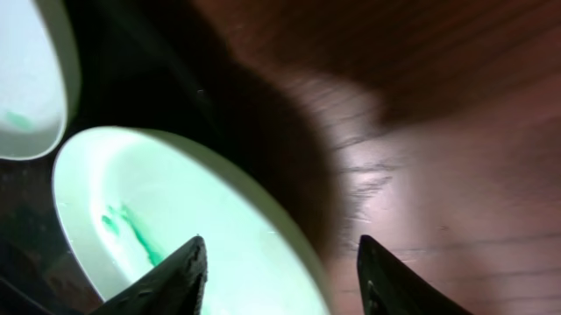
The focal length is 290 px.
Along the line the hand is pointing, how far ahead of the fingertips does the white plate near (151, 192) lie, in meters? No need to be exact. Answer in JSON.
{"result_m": 0.07}
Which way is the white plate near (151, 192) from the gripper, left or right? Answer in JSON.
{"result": "left"}
